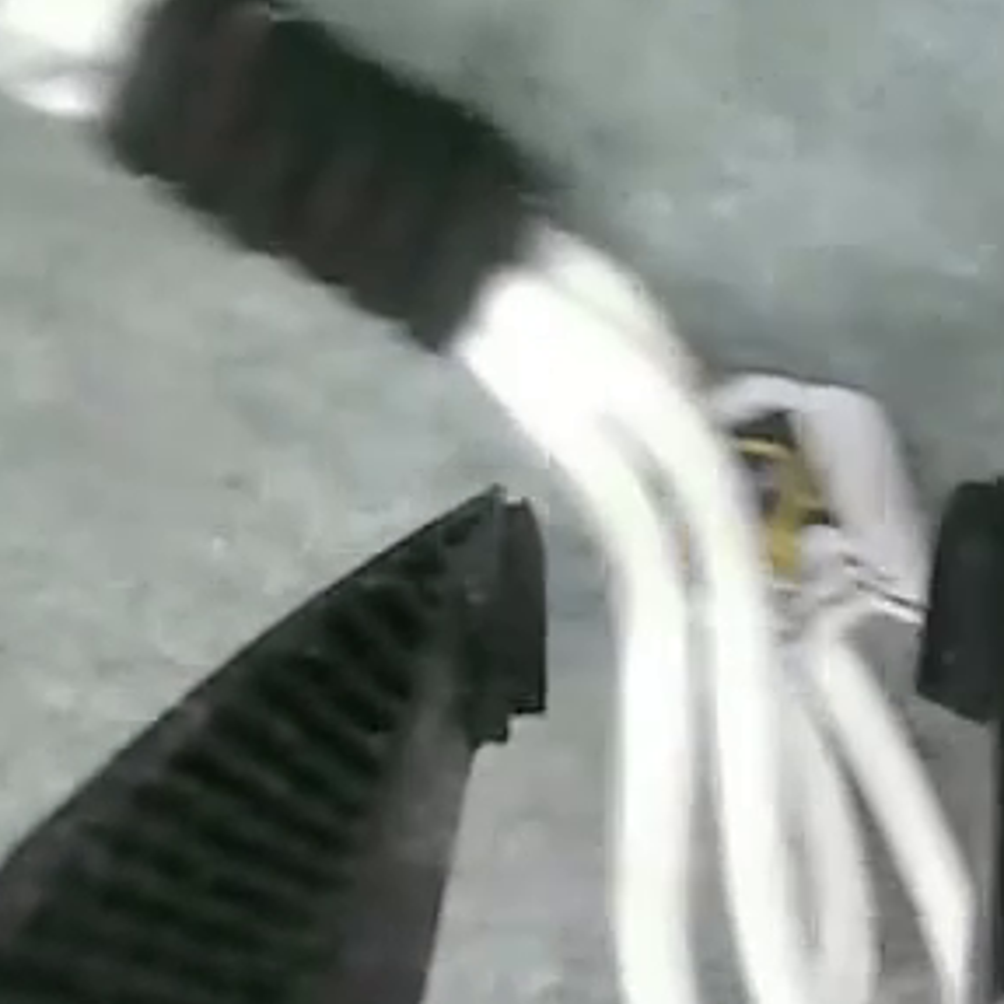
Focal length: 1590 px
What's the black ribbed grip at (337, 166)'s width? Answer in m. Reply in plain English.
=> Maybe 0.016 metres.
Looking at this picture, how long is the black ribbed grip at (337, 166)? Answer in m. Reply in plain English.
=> About 0.030 metres, I think.
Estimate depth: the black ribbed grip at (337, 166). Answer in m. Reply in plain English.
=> I'd say 0.116 metres.
